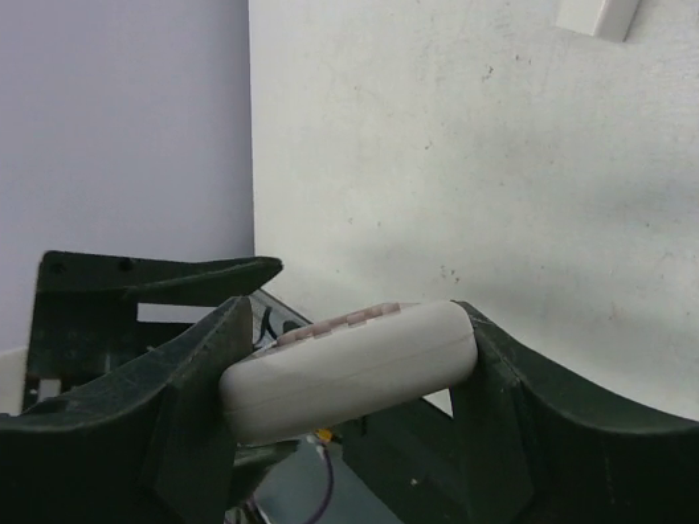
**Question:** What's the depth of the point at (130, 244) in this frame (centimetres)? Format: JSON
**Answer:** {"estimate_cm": 76.6}

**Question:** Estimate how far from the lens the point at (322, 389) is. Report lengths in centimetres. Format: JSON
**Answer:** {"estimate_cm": 10.2}

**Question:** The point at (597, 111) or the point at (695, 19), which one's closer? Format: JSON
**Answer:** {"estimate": "point at (695, 19)"}

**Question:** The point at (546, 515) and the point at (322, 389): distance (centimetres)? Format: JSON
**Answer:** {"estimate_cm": 4.6}

